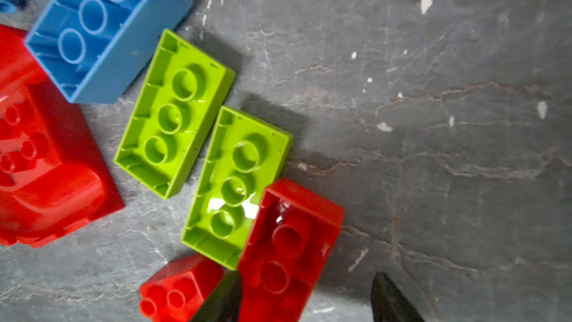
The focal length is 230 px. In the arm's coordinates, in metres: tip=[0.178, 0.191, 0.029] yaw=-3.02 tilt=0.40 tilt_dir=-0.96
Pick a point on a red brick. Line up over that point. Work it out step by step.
Red brick: pixel (288, 258)
Where the gripper would land: (304, 282)
Offset right in the picture ≈ -0.006 m
Offset up in the picture ≈ 0.011 m
Picture right, in the arm's axes = (cos(yaw), sin(yaw)) = (cos(-3.02), sin(-3.02)) = (-0.993, -0.121)
Picture up, in the arm's axes = (-sin(yaw), cos(yaw)) = (0.121, -0.993)
Move = offset right × picture right + offset up × picture up = -0.006 × (-0.993, -0.121) + 0.011 × (0.121, -0.993) = (0.007, -0.010) m
Goal = tip + move = (0.178, 0.191) + (0.007, -0.010) = (0.185, 0.181) m
Length of the move = √(0.007² + (-0.010)²) = 0.012 m
Already lined up (within 0.02 m)? 0.012 < 0.02, so yes
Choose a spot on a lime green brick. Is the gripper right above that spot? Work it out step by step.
Lime green brick: pixel (237, 182)
Where the gripper would land: (304, 282)
Offset right in the picture ≈ -0.033 m
Offset up in the picture ≈ 0.034 m
Picture right, in the arm's axes = (cos(yaw), sin(yaw)) = (cos(-3.02), sin(-3.02)) = (-0.993, -0.121)
Picture up, in the arm's axes = (-sin(yaw), cos(yaw)) = (0.121, -0.993)
Move = offset right × picture right + offset up × picture up = -0.033 × (-0.993, -0.121) + 0.034 × (0.121, -0.993) = (0.037, -0.030) m
Goal = tip + move = (0.178, 0.191) + (0.037, -0.030) = (0.215, 0.161) m
Length of the move = √(0.037² + (-0.030)²) = 0.048 m
Lined up (within 0.02 m)? 0.048 ≥ 0.02, so no
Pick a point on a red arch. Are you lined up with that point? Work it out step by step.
Red arch: pixel (35, 164)
Where the gripper would land: (304, 282)
Offset right in the picture ≈ -0.132 m
Offset up in the picture ≈ 0.041 m
Picture right, in the arm's axes = (cos(yaw), sin(yaw)) = (cos(-3.02), sin(-3.02)) = (-0.993, -0.121)
Picture up, in the arm's axes = (-sin(yaw), cos(yaw)) = (0.121, -0.993)
Move = offset right × picture right + offset up × picture up = -0.132 × (-0.993, -0.121) + 0.041 × (0.121, -0.993) = (0.136, -0.025) m
Goal = tip + move = (0.178, 0.191) + (0.136, -0.025) = (0.314, 0.166) m
Length of the move = √(0.136² + (-0.025)²) = 0.138 m
Lined up (within 0.02 m)? 0.138 ≥ 0.02, so no
